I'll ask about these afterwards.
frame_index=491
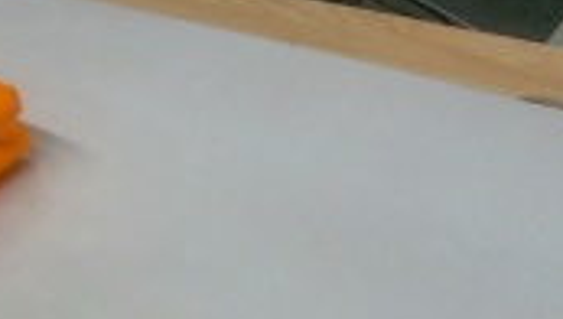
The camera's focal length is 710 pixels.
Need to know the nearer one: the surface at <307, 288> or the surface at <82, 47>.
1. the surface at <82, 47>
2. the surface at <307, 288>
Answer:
2.
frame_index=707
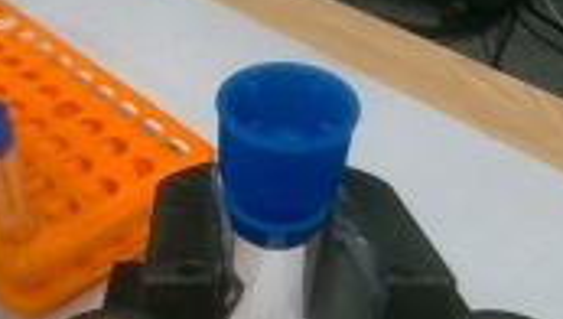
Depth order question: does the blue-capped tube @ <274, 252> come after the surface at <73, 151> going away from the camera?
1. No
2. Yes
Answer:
1.
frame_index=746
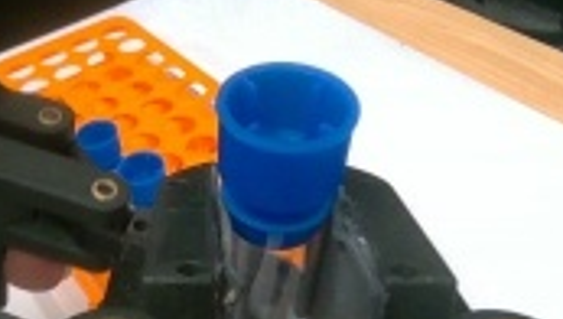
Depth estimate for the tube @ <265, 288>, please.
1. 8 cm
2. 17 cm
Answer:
1.
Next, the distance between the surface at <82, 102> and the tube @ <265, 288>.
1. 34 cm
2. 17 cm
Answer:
1.
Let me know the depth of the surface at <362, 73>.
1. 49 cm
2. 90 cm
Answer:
1.
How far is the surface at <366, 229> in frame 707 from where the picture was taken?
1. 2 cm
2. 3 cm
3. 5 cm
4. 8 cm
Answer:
4.
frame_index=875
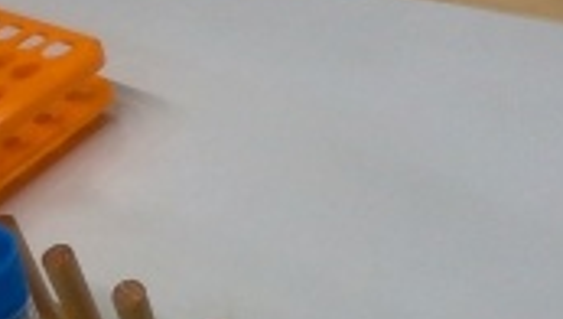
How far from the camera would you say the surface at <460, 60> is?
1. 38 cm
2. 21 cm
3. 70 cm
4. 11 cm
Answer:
1.
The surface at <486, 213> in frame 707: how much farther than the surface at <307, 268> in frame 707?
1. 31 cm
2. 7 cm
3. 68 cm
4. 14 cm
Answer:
1.
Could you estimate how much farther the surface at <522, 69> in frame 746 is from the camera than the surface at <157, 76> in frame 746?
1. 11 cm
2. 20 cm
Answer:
1.
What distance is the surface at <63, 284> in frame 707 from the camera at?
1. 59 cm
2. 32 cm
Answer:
2.
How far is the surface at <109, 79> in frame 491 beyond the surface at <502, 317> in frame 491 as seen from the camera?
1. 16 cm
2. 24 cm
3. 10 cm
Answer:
1.
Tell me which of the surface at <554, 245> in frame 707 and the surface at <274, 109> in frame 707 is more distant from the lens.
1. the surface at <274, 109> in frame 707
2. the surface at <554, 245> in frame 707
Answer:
2.
